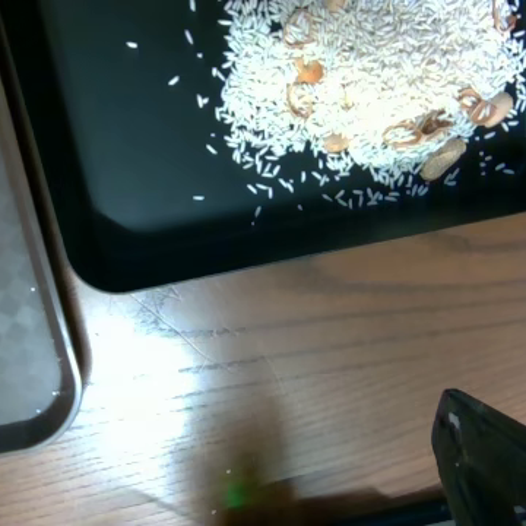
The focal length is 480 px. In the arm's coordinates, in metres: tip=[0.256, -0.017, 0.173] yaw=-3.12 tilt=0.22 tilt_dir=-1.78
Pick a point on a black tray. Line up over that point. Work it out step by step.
Black tray: pixel (119, 129)
Where the gripper would land: (186, 254)
Offset right in the picture ~ -0.037 m
Offset up in the picture ~ 0.068 m
Picture right, in the arm's axes = (cos(yaw), sin(yaw)) = (cos(-3.12), sin(-3.12)) = (-1.000, -0.022)
Picture up, in the arm's axes = (-sin(yaw), cos(yaw)) = (0.022, -1.000)
Move = offset right * picture right + offset up * picture up = -0.037 * (-1.000, -0.022) + 0.068 * (0.022, -1.000) = (0.038, -0.067) m
New position = tip + move = (0.256, -0.017) + (0.038, -0.067) = (0.294, -0.084) m
Length of the move = sqrt(0.038**2 + (-0.067)**2) = 0.077 m
Lined up before the move (within 0.02 m)? 0.077 >= 0.02, so no
